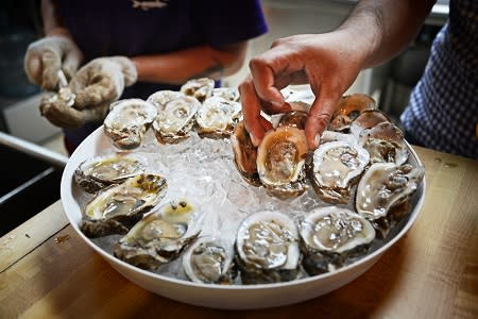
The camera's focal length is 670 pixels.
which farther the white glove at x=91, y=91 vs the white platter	white glove
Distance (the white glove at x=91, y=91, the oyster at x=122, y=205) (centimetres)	31.6
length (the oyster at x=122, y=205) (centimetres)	11.3
